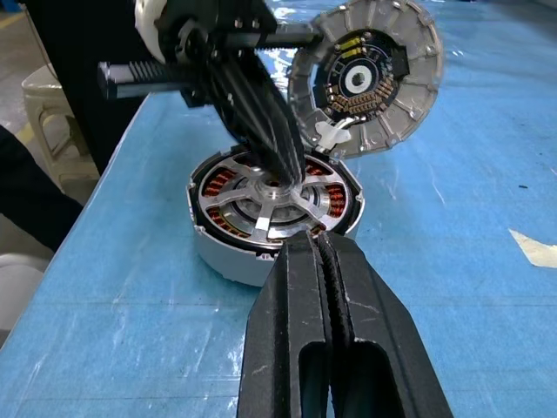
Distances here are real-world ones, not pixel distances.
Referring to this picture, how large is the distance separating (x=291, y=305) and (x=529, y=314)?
171 millimetres

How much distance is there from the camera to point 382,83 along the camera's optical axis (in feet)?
0.630

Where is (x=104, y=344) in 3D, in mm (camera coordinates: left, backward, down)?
(80, -160, 63)

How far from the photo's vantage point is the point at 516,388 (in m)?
0.149

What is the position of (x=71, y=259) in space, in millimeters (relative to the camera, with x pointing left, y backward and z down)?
(116, -194, 28)

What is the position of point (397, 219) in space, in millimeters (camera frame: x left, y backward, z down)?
(-79, -222, 6)

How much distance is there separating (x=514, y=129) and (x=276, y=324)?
0.355 m

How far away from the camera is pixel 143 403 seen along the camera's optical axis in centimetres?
14.3

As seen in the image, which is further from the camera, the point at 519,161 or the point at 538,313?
the point at 519,161

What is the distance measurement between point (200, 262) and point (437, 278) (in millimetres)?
133

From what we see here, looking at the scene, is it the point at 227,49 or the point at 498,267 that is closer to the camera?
the point at 227,49

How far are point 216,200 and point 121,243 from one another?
0.239 feet

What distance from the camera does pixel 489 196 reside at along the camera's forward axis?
24.3 centimetres

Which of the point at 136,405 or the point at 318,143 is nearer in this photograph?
the point at 136,405

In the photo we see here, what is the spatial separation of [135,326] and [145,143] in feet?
0.544

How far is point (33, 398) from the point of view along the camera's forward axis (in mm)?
142

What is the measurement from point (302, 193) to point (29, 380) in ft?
0.495

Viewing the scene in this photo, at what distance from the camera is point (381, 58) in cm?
19.0

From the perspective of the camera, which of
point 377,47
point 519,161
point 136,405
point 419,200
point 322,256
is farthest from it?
point 519,161

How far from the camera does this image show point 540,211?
23.4 cm

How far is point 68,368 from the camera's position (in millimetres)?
151

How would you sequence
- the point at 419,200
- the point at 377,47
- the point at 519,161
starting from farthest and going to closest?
the point at 519,161 → the point at 419,200 → the point at 377,47

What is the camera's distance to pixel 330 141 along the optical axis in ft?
0.672
